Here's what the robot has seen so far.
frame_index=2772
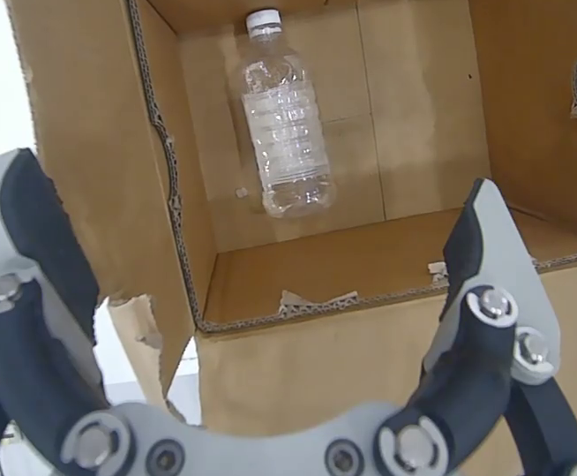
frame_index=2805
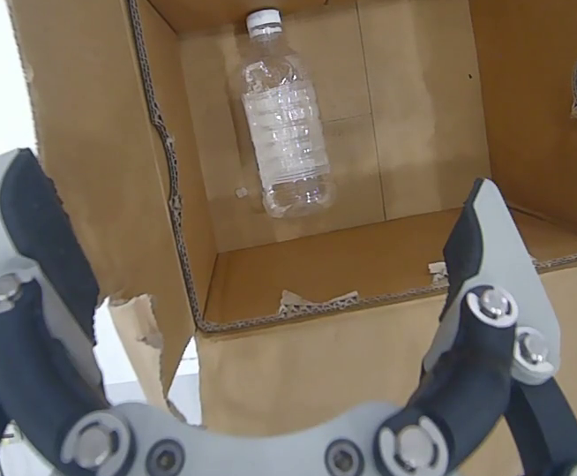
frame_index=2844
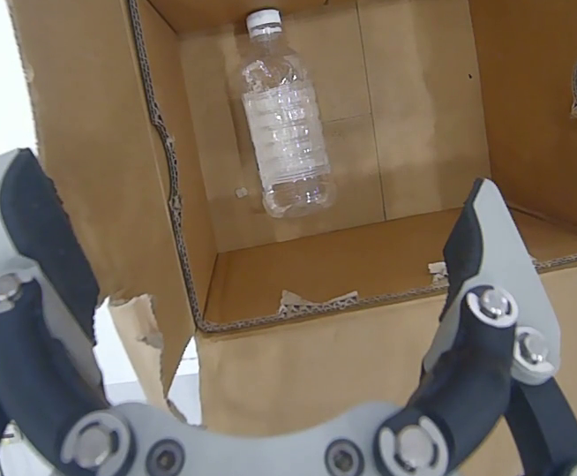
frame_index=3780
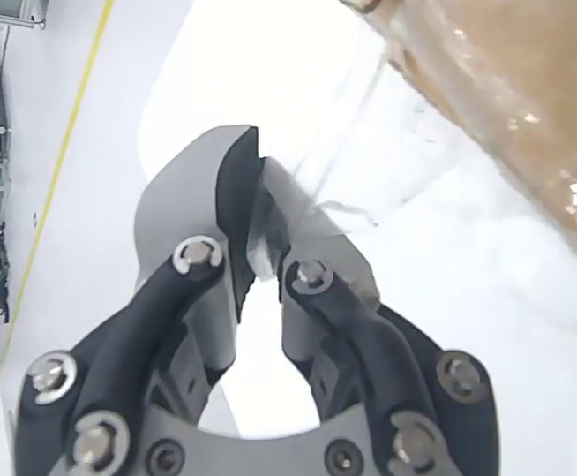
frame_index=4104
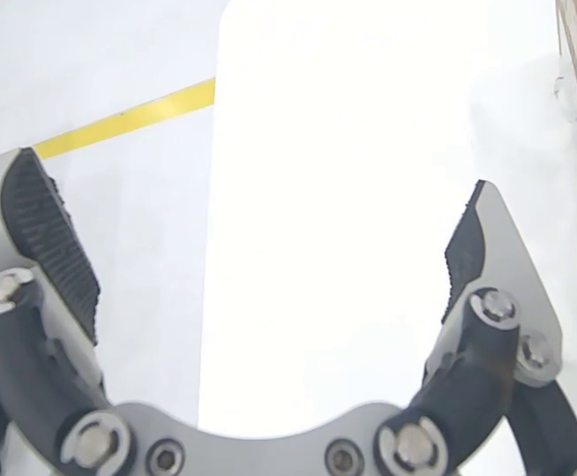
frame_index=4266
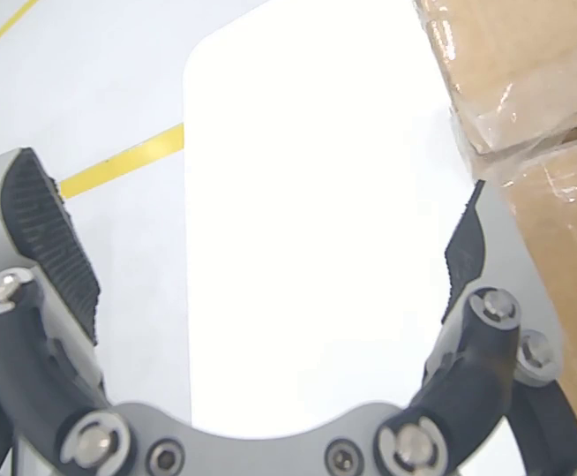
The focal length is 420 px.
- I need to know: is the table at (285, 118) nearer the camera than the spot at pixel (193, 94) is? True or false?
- True
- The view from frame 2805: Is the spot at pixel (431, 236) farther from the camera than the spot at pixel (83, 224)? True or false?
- True
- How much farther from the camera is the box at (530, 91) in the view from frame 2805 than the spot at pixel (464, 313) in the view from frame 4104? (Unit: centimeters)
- 25.7cm
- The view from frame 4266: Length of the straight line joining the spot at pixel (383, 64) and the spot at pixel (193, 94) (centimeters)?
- 25.9cm
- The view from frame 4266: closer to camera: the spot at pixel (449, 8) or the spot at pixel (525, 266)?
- The spot at pixel (525, 266)
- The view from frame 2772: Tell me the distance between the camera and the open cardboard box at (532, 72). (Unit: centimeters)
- 33.1cm
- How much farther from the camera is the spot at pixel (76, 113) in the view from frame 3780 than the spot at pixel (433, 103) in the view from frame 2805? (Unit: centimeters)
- 212.0cm
